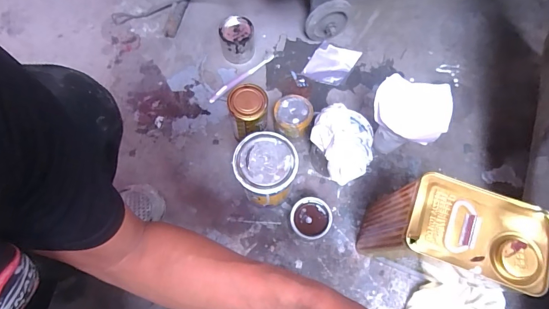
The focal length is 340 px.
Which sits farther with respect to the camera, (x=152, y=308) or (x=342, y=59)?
(x=342, y=59)

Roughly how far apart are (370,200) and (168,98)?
0.488m

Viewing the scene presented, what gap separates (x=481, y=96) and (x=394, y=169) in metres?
0.285

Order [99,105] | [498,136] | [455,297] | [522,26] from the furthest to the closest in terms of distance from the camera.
[522,26]
[498,136]
[455,297]
[99,105]

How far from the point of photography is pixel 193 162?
28.03 inches

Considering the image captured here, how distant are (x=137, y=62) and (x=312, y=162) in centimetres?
46.3

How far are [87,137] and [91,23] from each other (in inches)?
26.14

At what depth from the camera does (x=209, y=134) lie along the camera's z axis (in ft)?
2.390

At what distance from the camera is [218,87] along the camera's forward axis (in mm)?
769

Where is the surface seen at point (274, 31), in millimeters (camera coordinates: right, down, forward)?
(-1, -300, 830)

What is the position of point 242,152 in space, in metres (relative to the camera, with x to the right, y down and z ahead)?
(-0.054, -0.004, 0.568)

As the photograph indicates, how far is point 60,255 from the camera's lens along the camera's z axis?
311 millimetres

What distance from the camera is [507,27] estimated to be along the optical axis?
842 mm

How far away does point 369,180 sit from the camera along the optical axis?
693mm

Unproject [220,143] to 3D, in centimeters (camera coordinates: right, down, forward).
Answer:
(-11.6, -2.3, 72.3)

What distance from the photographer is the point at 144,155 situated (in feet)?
2.328

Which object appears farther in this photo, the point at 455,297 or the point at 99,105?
the point at 455,297

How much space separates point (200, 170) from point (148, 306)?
272mm

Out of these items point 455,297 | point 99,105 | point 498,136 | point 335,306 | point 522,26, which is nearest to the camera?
point 335,306

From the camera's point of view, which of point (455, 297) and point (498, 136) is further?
point (498, 136)

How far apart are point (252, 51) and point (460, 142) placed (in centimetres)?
50.2

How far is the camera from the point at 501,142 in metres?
0.732

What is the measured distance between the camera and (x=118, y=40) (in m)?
0.812
